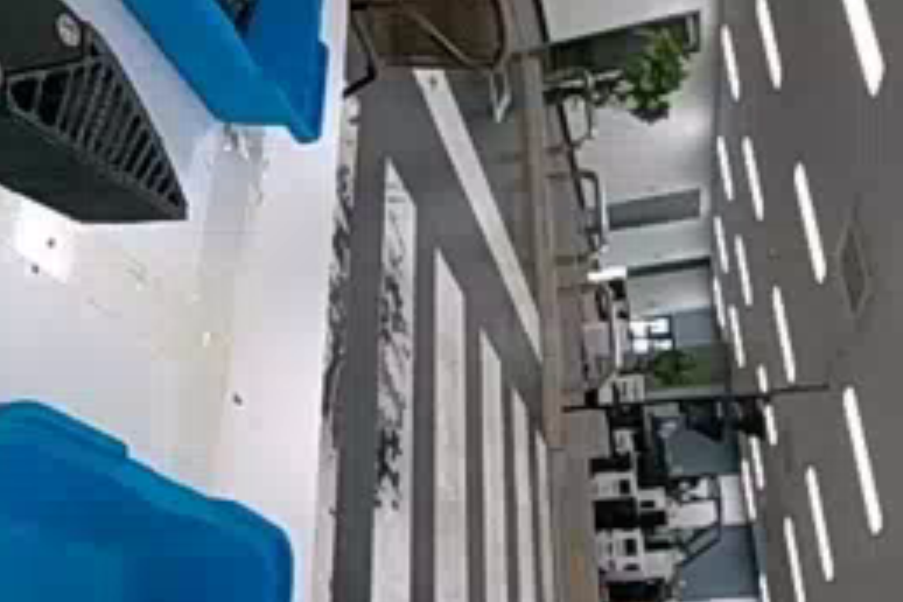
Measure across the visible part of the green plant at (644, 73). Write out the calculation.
Real size ≈ 54.9 cm
Opposite edges: (626, 64), (676, 89)
Apparent size = √((676 - 626)² + (89 - 64)²) = 56 px
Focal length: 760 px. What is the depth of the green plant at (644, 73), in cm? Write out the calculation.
Distance = focal length × real size / apparent size = 760 × 54.9 / 56 = 745.1 cm
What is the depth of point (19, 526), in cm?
37.0
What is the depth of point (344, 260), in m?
2.814
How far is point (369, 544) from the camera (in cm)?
273.5
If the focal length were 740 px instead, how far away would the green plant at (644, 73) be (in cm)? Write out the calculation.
Distance = focal length × real size / apparent size = 740 × 54.9 / 56 = 725.5 cm
